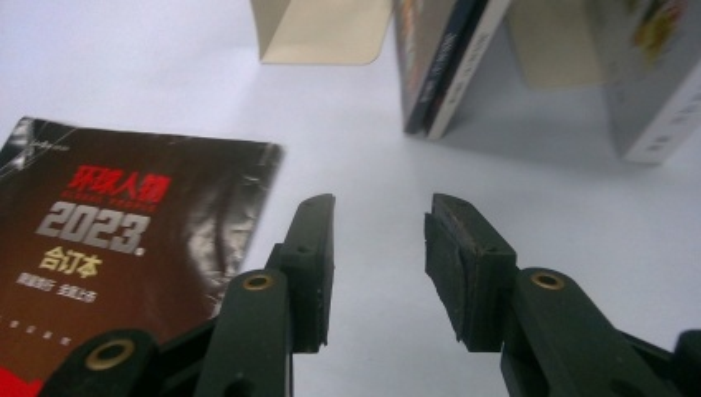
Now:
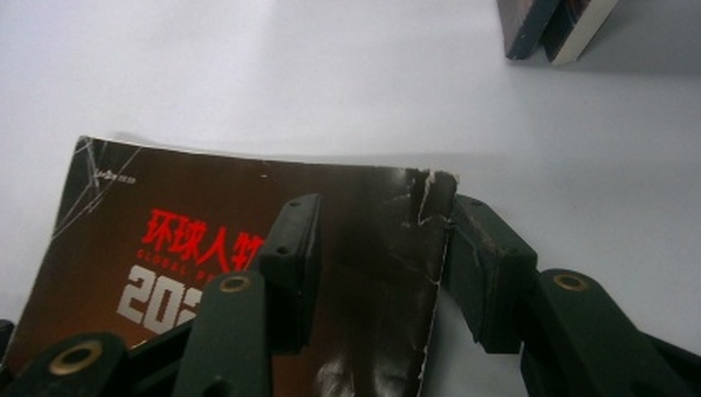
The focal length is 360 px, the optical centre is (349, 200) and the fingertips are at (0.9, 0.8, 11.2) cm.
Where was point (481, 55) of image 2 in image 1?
[389, 128]
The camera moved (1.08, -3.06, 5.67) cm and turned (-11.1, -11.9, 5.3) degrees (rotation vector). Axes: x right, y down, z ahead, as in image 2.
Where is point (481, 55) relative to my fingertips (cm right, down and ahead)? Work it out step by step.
In image 1: (389, 128)
Lens distortion: small
Corrected for the turn = (389, 128) rotated by (11.1, 11.9, -5.3) degrees = (462, 39)
Disparity in x = 462 - 481 = -19 px
Pixels from centre = 462 - 349 = 113 px
Depth = (focal length * move right - pixels from centre * move ahead) / disparity = (360 * 1.08 - 113 * 5.67) / (-19) = (388.8 - 640.71) / (-19) = -251.91 / (-19) = 13.3 cm
Right of the camera = (x - centre x) * depth / focal length = (481 - 349) * 13.3 / 360 = 4.9 cm
Down from the camera = (y - centre y) * depth / focal length = (55 - 200) * 13.3 / 360 = -5.4 cm
From the fingertips = (right, down, depth) - fingertips = (4.9, -5.4, 13.3) - (0.9, 0.8, 11.2) = (4.0, -6.2, 2.1) cm
Would closing now pinch that exact spot? no
